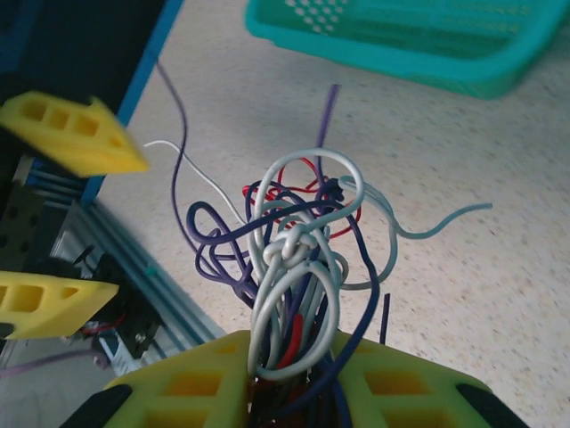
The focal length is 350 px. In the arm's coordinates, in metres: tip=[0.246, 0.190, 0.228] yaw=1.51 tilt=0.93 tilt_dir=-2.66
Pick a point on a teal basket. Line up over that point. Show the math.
Teal basket: pixel (474, 48)
Where the gripper would land: (455, 330)
Error right in the picture ~ 0.049 m
Error up in the picture ~ 0.233 m
Picture right, in the arm's axes = (cos(yaw), sin(yaw)) = (cos(1.51), sin(1.51)) = (0.061, 0.998)
Picture up, in the arm's axes = (-sin(yaw), cos(yaw)) = (-0.998, 0.061)
Move = error right * picture right + error up * picture up = 0.049 * (0.061, 0.998) + 0.233 * (-0.998, 0.061) = (-0.230, 0.063) m
Goal = tip + move = (0.246, 0.190) + (-0.230, 0.063) = (0.016, 0.253) m
Length of the move = sqrt((-0.230)**2 + 0.063**2) = 0.238 m
Lined up already (within 0.02 m)? 0.238 >= 0.02, so no
